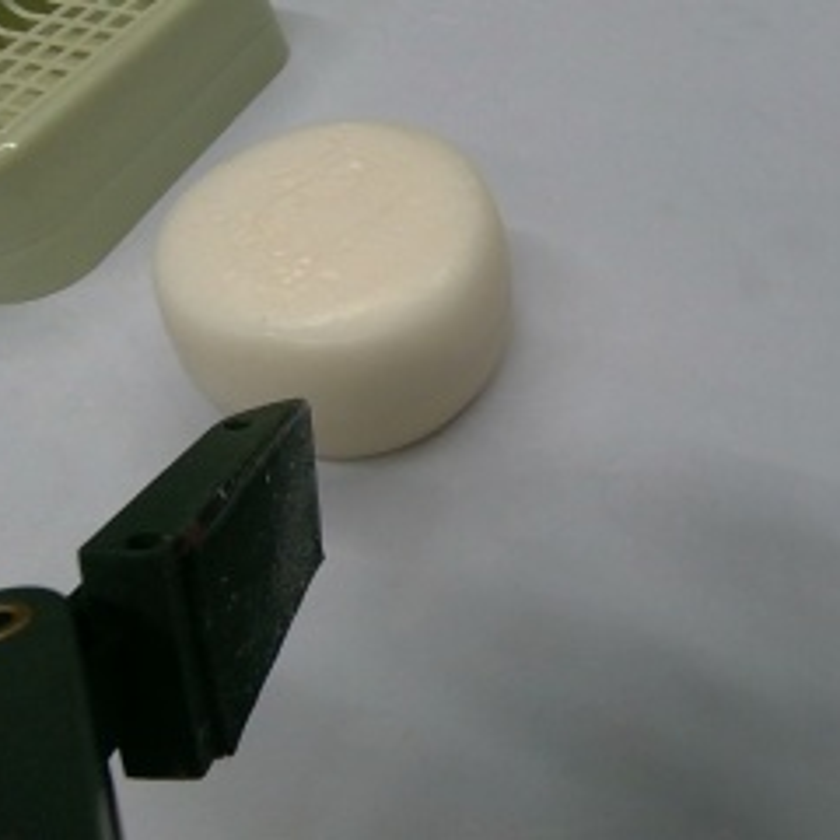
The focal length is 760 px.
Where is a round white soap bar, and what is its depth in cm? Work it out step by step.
Pixel: (330, 246)
Opposite edges: (179, 356), (501, 228)
Size in the image = √((501 − 179)² + (356 − 228)²) = 347 px
Actual size ≈ 6.1 cm
Depth = focal length × actual size ÷ size in the image = 760 × 6.1 ÷ 347 = 13.4 cm
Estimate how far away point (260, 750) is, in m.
0.12
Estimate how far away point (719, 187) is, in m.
0.19
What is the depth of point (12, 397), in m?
0.16
